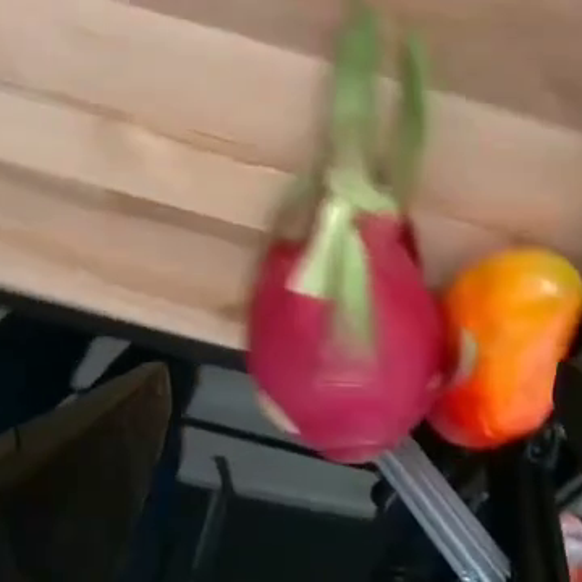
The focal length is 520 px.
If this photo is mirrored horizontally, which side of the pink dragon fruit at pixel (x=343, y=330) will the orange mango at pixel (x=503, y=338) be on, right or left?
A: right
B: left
B
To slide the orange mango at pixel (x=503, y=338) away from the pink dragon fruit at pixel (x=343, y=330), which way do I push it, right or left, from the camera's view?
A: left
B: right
B
